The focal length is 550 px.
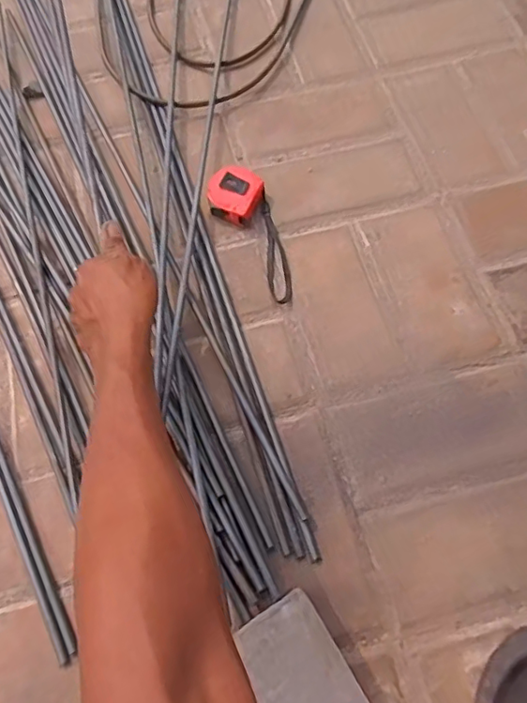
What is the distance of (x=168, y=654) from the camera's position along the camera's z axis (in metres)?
0.244

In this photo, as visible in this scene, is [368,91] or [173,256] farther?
[368,91]

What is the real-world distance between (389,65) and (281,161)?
22.1cm

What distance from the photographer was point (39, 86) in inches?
28.30

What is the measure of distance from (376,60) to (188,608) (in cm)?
72.8

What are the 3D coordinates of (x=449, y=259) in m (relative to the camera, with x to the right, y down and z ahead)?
(0.208, -0.104, 0.628)

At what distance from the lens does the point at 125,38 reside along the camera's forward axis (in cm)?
74.8

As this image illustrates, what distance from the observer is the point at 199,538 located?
0.992 feet

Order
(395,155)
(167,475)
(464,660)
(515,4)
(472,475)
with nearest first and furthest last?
1. (167,475)
2. (464,660)
3. (472,475)
4. (395,155)
5. (515,4)

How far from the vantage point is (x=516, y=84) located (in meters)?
0.722

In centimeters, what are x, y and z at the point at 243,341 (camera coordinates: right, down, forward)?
(-2.2, -1.2, 59.2)

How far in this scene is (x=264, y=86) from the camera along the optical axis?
2.378 ft

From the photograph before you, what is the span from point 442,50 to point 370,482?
23.19 inches

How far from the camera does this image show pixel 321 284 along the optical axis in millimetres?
618

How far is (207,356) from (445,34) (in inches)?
22.38

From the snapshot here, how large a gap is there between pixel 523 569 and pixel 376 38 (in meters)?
0.674

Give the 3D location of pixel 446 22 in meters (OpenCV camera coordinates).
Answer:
(0.258, -0.463, 0.760)

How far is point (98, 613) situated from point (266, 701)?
232 mm

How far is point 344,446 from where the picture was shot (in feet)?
1.826

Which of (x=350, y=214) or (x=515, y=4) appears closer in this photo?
(x=350, y=214)

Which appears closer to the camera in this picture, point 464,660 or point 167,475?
point 167,475

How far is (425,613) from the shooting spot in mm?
507

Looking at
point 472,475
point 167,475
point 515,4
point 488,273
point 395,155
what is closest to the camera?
point 167,475
